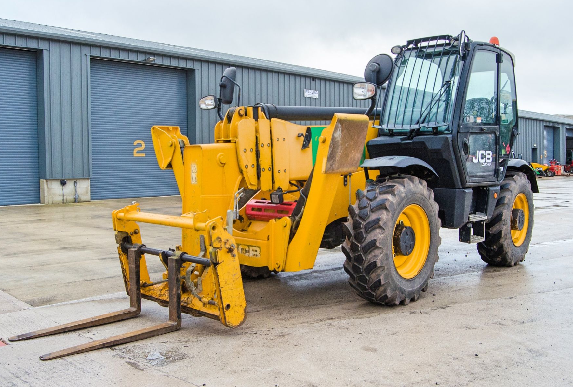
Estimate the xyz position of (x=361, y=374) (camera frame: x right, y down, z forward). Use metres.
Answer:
(0.50, 1.19, 3.73)

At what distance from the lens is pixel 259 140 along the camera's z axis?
5.53 metres

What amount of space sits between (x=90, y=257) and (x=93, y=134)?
34.4ft

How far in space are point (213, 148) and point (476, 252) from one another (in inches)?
206

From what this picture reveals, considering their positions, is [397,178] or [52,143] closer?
[397,178]

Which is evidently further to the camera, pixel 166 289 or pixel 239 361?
pixel 166 289

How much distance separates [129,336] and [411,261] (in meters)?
2.83

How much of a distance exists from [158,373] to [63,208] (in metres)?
12.8

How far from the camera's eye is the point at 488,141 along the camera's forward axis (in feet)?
21.6

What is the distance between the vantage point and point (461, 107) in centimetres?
605

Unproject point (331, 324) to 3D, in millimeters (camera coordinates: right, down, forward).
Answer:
(390, 1129, 4852)

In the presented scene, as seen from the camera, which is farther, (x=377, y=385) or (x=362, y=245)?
(x=362, y=245)

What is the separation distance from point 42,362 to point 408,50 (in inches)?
198

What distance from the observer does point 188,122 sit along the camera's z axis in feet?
67.5

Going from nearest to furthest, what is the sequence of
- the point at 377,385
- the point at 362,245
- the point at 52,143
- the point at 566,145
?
the point at 377,385 < the point at 362,245 < the point at 52,143 < the point at 566,145

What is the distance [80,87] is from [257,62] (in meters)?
7.64

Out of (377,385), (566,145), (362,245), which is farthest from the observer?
(566,145)

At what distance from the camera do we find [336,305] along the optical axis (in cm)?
553

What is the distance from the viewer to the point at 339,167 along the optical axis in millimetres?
5209

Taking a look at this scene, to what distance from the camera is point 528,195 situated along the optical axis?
7.62 metres

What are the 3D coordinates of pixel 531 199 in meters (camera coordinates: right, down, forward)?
(3.32, 0.09, 7.67)

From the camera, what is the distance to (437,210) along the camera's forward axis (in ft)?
18.8

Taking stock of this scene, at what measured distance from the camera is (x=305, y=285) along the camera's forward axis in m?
6.49
